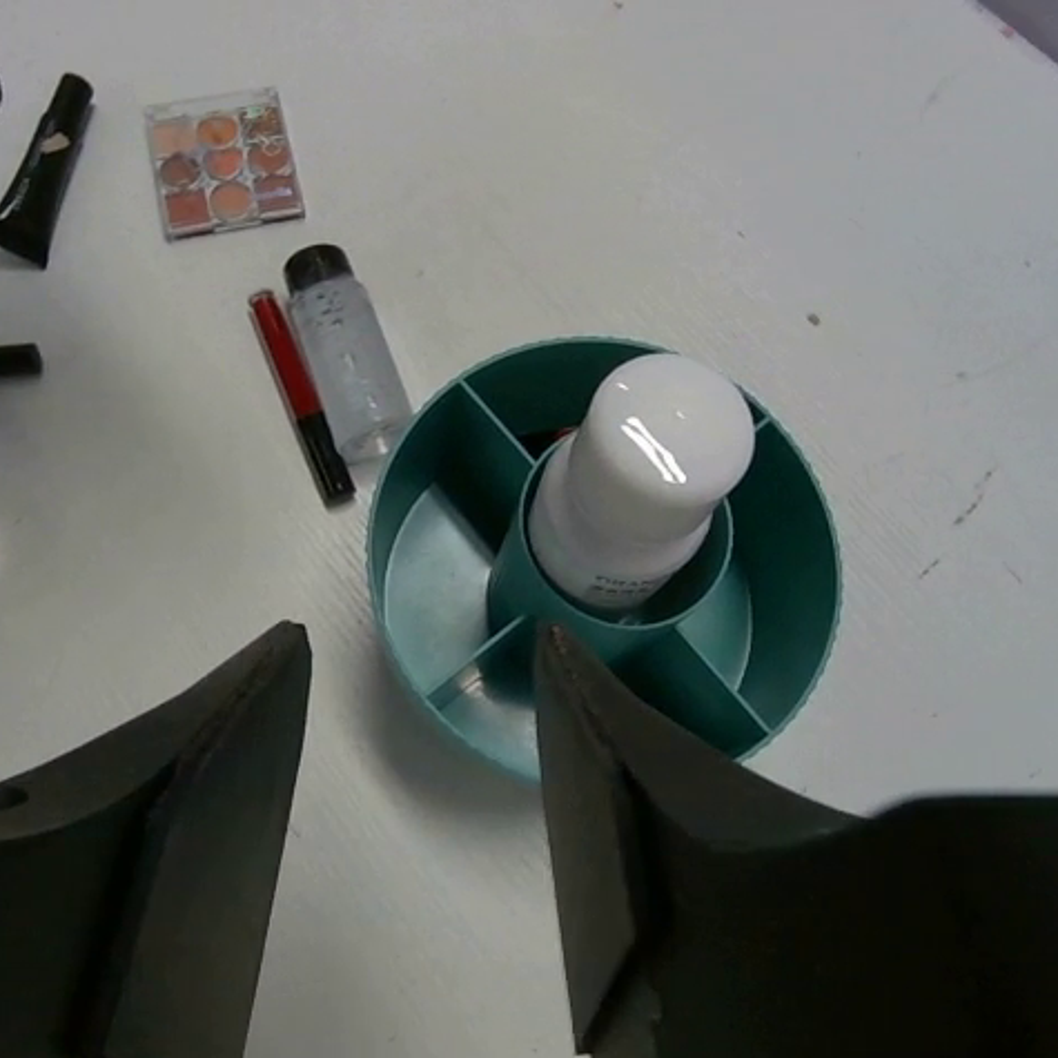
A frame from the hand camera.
Left or right: which way does the pinkish palette travel to reach the white bottle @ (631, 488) in this shot?
A. right
B. left
A. right

For the round teal plastic holder @ (727, 647), the stationary target, which direction must the pinkish palette be moved horizontally in the image?
A. right
B. left
A. right

To get to the round teal plastic holder @ (727, 647) in this view, which way must the black tube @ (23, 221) slide, left or right?
A. right
B. left
A. right

width of the pinkish palette less than 3.7 in?
A. No
B. Yes
B. Yes

Relative to where the round teal plastic holder @ (727, 647) is, is the white bottle closer to the lens or farther from it?
A. farther
B. closer
B. closer

In this photo, which way must the round teal plastic holder @ (727, 647) travel vertically to reach the white bottle: up or down?
A. up
B. down
A. up

